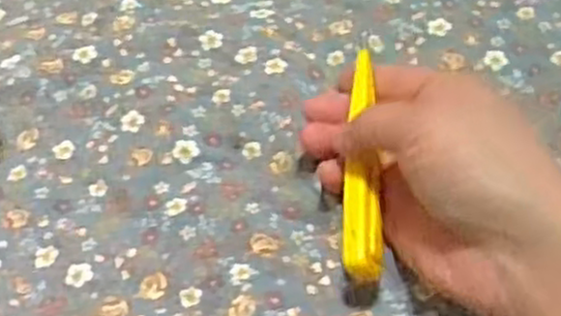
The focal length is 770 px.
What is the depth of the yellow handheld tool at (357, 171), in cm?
33.4
